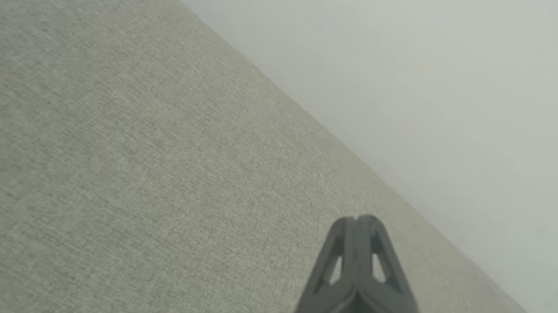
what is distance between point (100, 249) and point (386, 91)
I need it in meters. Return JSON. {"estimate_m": 0.510}
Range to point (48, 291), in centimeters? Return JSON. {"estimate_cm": 17.5}
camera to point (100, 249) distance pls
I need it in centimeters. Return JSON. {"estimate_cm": 19.7}
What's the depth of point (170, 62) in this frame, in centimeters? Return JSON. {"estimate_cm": 32.4}
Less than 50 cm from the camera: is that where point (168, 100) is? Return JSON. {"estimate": true}
